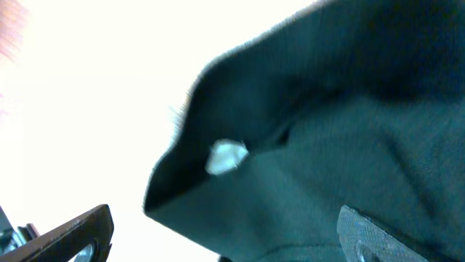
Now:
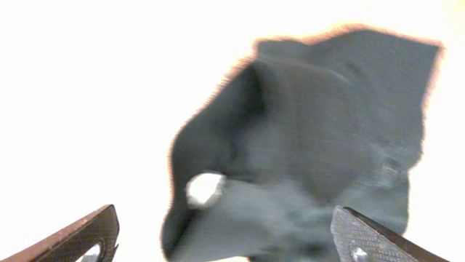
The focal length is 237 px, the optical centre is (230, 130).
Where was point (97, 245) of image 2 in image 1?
on the gripper
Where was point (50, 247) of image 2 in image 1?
on the gripper
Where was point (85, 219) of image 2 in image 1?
on the gripper
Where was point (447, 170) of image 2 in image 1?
out of view
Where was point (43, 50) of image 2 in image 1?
out of view
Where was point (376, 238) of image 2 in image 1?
on the gripper
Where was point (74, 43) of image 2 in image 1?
out of view
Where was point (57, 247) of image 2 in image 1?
on the gripper
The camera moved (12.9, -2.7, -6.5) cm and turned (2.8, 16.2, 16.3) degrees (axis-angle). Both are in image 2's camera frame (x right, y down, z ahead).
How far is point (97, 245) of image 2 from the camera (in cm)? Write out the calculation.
In image 1: it moves with the camera, so can't triangulate
Depth by eye ≈ 8.0 cm
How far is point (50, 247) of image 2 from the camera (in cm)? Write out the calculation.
In image 1: it moves with the camera, so can't triangulate
Depth by eye ≈ 6.0 cm
